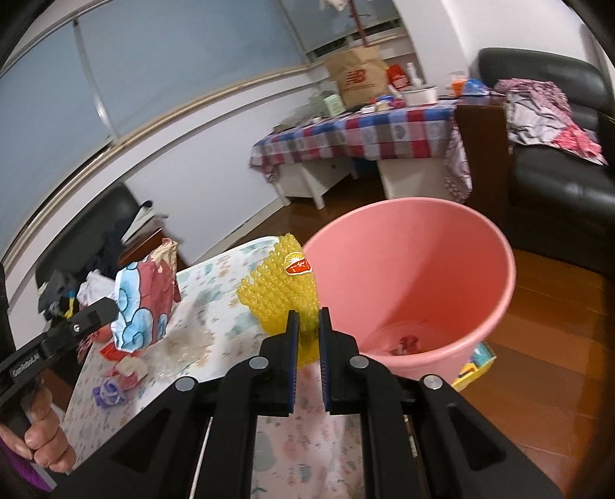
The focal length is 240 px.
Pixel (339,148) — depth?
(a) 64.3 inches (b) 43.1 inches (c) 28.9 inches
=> (b)
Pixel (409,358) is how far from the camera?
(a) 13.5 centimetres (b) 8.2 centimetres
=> (a)
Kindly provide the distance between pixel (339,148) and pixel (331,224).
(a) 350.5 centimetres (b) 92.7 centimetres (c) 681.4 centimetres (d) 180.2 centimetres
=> (b)
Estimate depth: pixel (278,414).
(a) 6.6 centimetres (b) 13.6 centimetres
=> (a)
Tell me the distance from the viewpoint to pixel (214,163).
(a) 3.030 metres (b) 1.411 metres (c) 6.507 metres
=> (b)
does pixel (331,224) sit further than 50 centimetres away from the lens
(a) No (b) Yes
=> (a)
